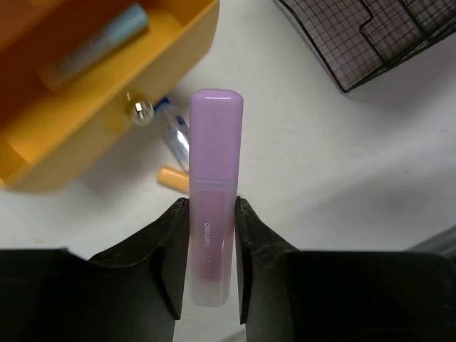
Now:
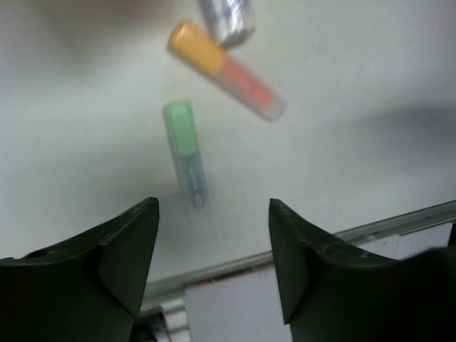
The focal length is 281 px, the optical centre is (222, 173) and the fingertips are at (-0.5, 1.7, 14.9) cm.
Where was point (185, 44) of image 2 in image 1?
[167, 177]
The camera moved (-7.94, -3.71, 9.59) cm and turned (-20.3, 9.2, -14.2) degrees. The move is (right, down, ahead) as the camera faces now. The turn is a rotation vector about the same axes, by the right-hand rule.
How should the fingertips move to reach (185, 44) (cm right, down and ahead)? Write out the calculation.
Same point in image 1: (167, 177)
Lens distortion: small
Without the rotation = (167, 177) rotated by (20.3, -9.2, 14.2) degrees = (127, 50)
Shift in x = 127 − 185 = -58 px
Pixels from centre = 127 − 222 = -95 px
Depth = (focal length × move right − pixels from centre × move ahead) ÷ shift = (281 × (-7.94) − (-95) × 9.59) ÷ (-58) = (-2231.14 − (-911.05)) ÷ (-58) = -1320.09 ÷ (-58) = 22.8 cm
Right of the camera = (x − centre x) × depth ÷ focal length = (185 − 222) × 22.8 ÷ 281 = -3.0 cm
Down from the camera = (y − centre y) × depth ÷ focal length = (44 − 173) × 22.8 ÷ 281 = -10.5 cm
From the fingertips = (right, down, depth) − fingertips = (-3.0, -10.5, 22.8) − (-0.5, 1.7, 14.9) = (-2.5, -12.2, 7.9) cm
Is that point where the fingertips would close? no
